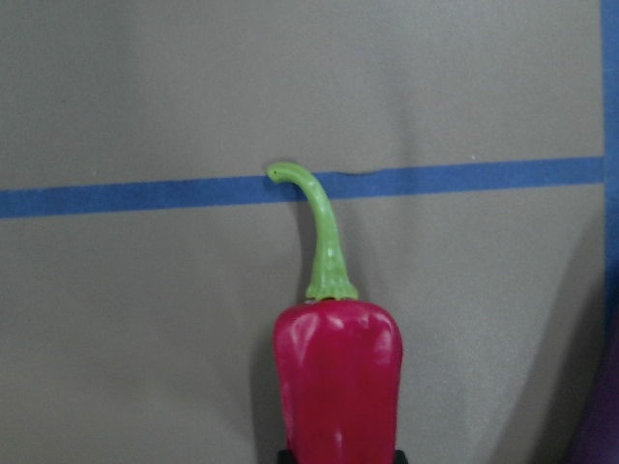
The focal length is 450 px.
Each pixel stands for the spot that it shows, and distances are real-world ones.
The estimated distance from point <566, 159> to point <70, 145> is 177 millimetres.
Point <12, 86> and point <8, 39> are 16 millimetres apart.
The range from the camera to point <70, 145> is 156 millimetres.
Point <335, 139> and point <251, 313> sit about 70 millimetres from each other.
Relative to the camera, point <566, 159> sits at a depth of 163 millimetres.
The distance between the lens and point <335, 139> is 159 millimetres.
